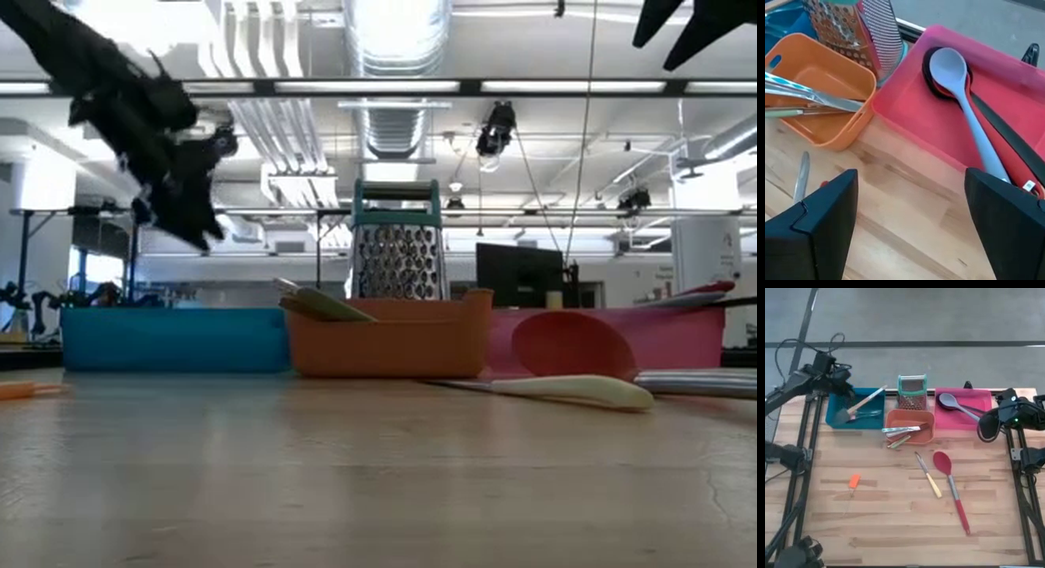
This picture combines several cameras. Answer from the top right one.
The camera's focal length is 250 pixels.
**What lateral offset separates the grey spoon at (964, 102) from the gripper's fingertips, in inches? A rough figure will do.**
My estimate is 4 in right.

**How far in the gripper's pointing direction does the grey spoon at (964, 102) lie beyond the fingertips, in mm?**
277 mm.

